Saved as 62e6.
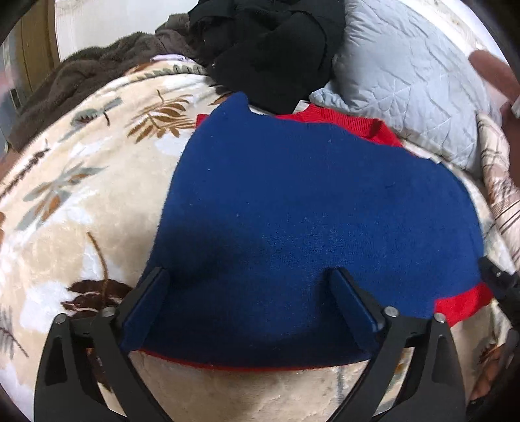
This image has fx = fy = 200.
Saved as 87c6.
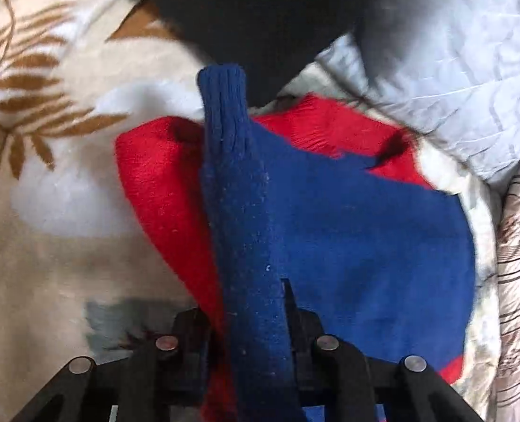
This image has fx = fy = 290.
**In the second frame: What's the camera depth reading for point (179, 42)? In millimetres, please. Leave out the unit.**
196

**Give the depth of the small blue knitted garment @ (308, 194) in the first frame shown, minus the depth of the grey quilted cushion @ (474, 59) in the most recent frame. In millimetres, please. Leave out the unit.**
-75

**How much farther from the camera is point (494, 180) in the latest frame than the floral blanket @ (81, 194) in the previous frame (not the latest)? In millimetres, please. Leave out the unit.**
283

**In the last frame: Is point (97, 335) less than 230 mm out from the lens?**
Yep.

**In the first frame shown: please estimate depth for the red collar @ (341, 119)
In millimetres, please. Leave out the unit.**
241

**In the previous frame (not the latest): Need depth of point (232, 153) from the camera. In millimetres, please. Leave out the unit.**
151

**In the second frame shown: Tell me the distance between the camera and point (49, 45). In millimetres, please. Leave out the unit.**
135

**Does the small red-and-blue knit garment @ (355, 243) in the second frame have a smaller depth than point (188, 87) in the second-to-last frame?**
Yep.

